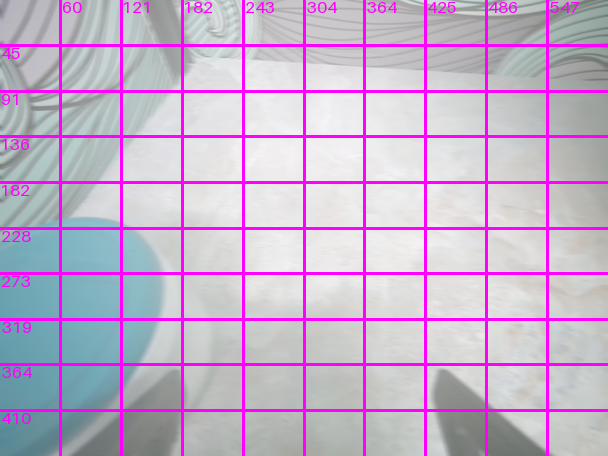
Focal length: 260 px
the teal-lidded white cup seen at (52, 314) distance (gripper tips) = 93 millimeters
